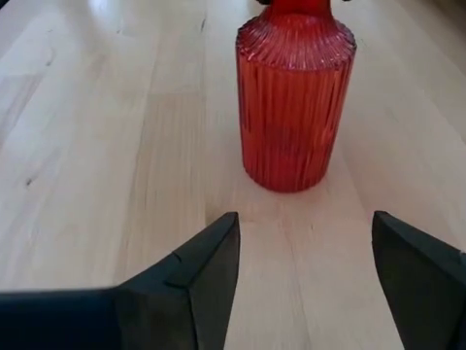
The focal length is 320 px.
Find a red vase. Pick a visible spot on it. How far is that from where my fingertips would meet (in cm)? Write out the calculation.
Where the fingertips would meet: pixel (307, 230), depth ≈ 10.9 cm
Red vase: pixel (295, 44), depth ≈ 14.3 cm
Forward = object depth - fingertip depth = 14.3 - 10.9 = 3.4 cm
Right of the fingertips ≈ -0.2 cm
Down from the fingertips ≈ -7.8 cm
Distance = √(forward² + right² + down²) = √(3.4² + (-0.2)² + (-7.8)²) = 8.5 cm
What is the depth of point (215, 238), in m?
0.08
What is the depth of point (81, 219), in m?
0.18
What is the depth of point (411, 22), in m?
0.35
